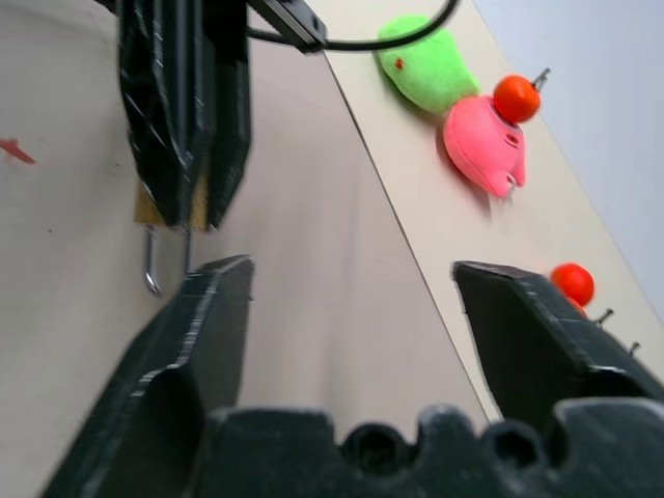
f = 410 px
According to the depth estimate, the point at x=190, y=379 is 2.4 inches from the camera.
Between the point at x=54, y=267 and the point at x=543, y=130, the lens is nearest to the point at x=54, y=267.
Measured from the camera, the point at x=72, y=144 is 7.1 inches away.
